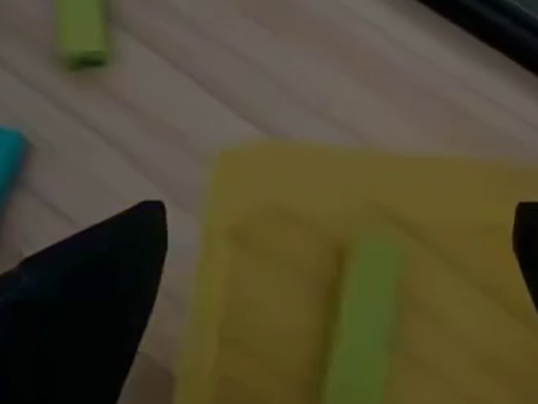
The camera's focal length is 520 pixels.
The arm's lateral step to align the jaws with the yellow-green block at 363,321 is 1.9 centimetres to the right.
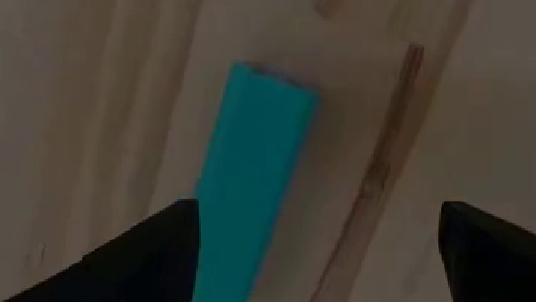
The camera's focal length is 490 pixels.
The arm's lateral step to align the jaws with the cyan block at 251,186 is 1.7 centimetres to the left.
